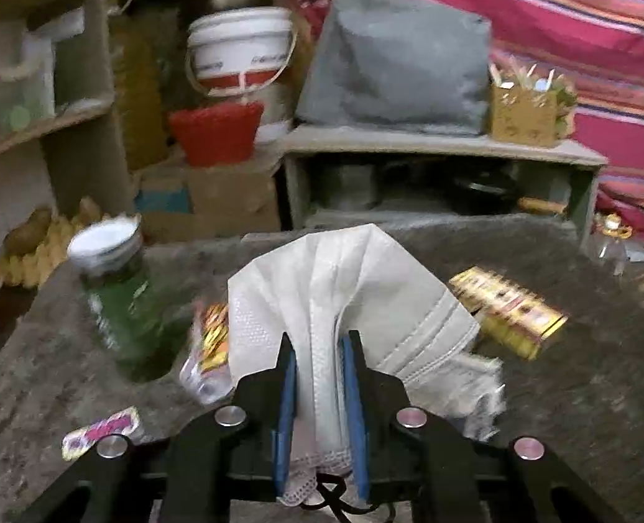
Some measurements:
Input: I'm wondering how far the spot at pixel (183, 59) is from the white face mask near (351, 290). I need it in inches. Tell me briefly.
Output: Looks like 42.7 in.
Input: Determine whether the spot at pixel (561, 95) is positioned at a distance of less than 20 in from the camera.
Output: No.
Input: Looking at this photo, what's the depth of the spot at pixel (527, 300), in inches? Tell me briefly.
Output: Its depth is about 12.6 in.
